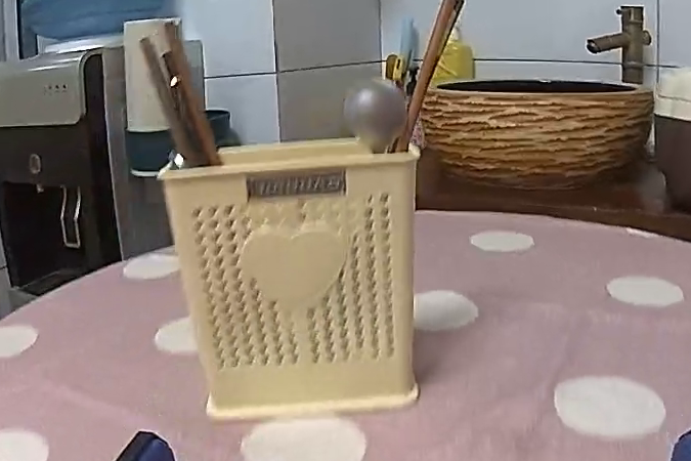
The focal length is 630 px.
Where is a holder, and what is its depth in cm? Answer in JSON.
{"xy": [293, 237], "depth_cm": 33.4}
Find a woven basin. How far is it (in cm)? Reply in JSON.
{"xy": [525, 134], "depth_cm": 85.3}
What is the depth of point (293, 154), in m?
0.381
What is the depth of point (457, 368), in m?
0.426
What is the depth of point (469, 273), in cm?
60.0
